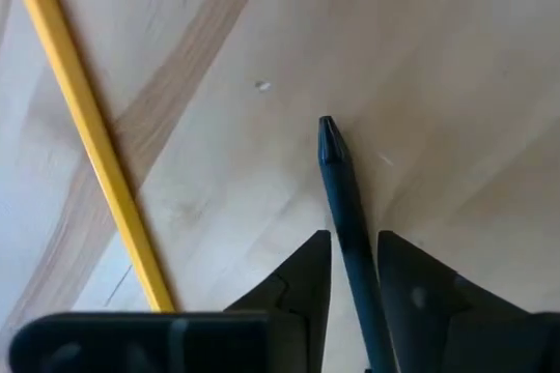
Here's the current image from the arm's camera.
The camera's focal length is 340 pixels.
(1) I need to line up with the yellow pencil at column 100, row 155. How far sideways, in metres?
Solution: left: 0.085 m
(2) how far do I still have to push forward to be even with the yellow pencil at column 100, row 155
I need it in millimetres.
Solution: 10 mm
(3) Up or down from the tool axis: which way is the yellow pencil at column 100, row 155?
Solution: up
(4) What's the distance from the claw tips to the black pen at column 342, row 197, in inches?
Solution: 0.8 in
